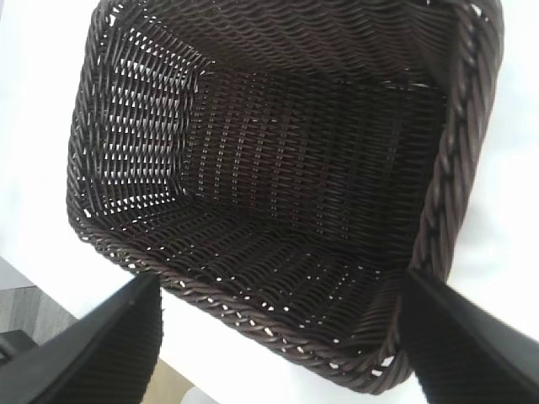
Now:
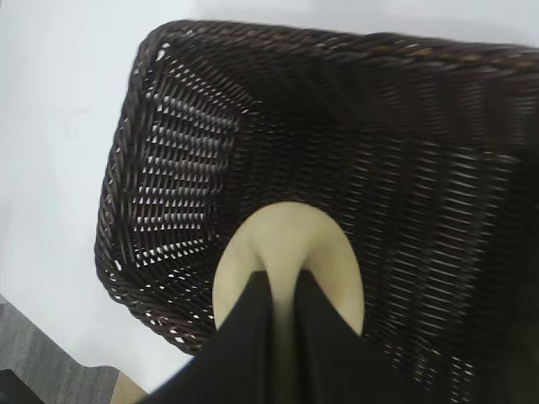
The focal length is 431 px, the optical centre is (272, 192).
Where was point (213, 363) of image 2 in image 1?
on the gripper
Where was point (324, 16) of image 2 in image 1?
out of view
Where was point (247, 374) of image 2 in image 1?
on the gripper
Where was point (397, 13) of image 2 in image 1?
out of view
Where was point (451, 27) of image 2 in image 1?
out of view
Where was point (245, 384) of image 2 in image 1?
on the gripper
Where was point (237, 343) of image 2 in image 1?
on the gripper
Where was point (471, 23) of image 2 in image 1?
out of view
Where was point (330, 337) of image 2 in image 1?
on the gripper
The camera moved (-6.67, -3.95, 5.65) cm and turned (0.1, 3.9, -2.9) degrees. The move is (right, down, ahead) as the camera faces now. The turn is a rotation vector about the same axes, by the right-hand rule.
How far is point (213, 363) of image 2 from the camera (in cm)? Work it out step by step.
Same point in image 1: it moves with the camera, so can't triangulate
Depth by eye ~ 7.5 cm
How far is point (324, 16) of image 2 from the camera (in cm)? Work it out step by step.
Same point in image 1: out of view, so can't triangulate
Depth by eye ~ 35.7 cm
